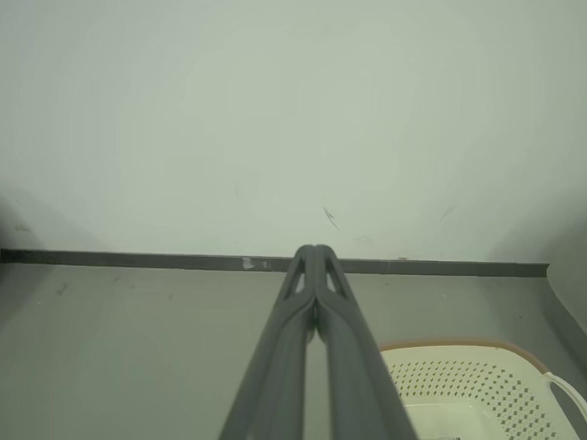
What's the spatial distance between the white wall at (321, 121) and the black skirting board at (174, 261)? 49.9 cm
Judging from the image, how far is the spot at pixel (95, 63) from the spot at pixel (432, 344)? 69.7 cm
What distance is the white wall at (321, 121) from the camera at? 52.8 cm
